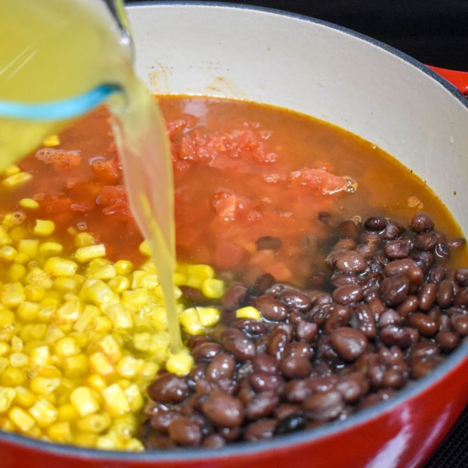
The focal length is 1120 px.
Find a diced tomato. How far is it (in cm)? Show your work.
Position in the image: (319, 180)
Edge pixels: (289, 175), (348, 185)
Apparent size = sqrt((348 - 289)^2 + (185 - 175)^2) = 60 px
Actual size: about 2.7 cm
Depth = focal length * actual size / apparent size = 1120 * 2.7 / 60 = 50.4 cm
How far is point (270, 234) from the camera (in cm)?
48.8
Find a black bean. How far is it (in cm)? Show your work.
Position in the image: (323, 405)
Edge pixels: (303, 409), (344, 403)
Apparent size = sqrt((344 - 303)^2 + (409 - 403)^2) = 41 px
Actual size: about 1.4 cm
Depth = focal length * actual size / apparent size = 1120 * 1.4 / 41 = 38.2 cm
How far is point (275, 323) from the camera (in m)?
0.44
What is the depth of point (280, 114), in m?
0.55
